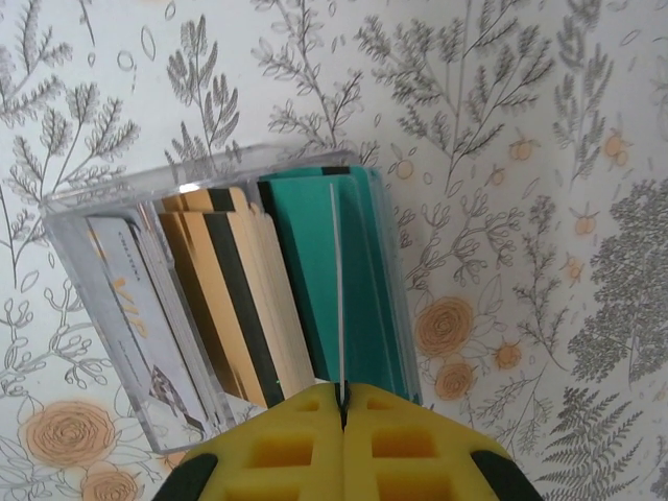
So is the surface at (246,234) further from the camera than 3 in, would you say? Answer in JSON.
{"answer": true}
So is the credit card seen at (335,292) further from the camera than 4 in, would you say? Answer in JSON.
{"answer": true}
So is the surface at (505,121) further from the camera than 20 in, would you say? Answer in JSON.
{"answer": false}
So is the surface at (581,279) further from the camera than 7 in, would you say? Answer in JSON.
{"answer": true}
